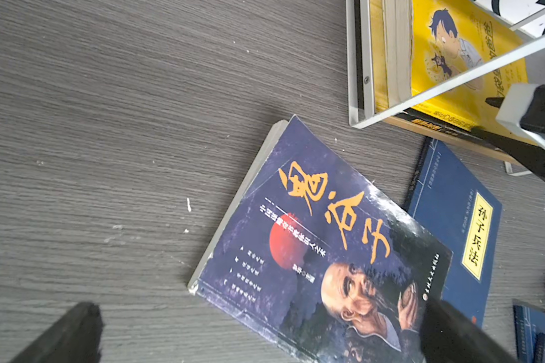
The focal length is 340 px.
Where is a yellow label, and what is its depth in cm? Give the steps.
Position in the image: (475, 249)
Edges: (470, 273), (485, 201)
Size in pixels = √((485 − 470)² + (273 − 201)²) = 74 px
Real size ≈ 8.8 cm
Distance from the camera = focal length × real size ÷ size in pixels = 340 × 8.8 ÷ 74 = 40.4 cm
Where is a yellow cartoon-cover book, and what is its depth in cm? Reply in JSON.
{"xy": [459, 36], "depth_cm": 35.1}
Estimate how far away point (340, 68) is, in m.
0.375
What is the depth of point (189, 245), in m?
0.251
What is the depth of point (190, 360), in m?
0.230
